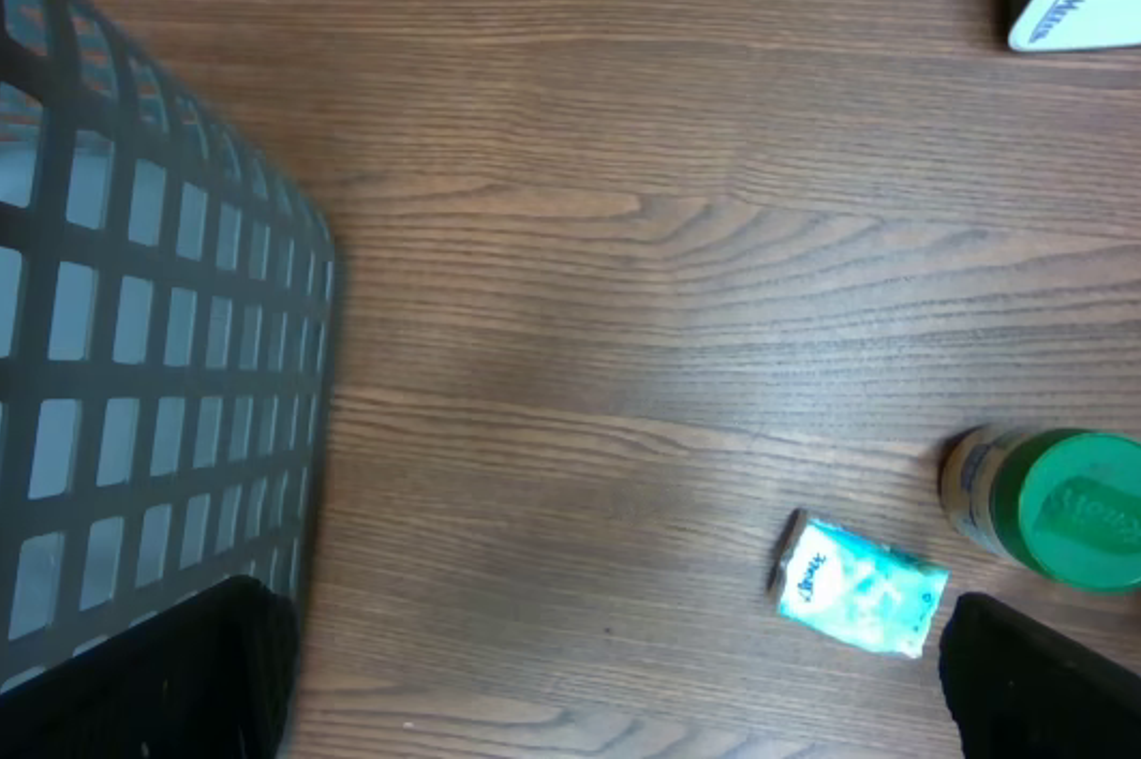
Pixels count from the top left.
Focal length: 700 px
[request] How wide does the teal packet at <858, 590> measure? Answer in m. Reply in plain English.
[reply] The width across the teal packet at <858, 590> works out to 0.050 m.
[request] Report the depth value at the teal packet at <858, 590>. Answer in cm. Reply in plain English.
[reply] The camera is separated from the teal packet at <858, 590> by 34.3 cm.
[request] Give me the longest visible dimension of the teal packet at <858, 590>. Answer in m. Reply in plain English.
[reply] The estimate for the length of the teal packet at <858, 590> is 0.077 m.
